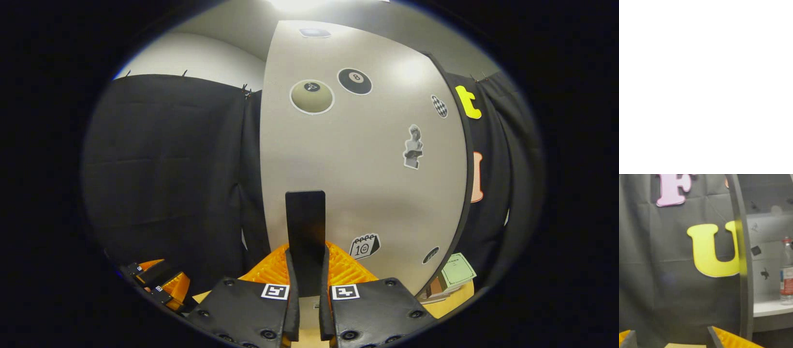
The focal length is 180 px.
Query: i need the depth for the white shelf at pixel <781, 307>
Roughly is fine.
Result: 473 millimetres
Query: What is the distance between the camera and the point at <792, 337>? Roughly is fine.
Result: 573 millimetres
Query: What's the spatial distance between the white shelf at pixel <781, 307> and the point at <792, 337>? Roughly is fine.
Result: 246 millimetres
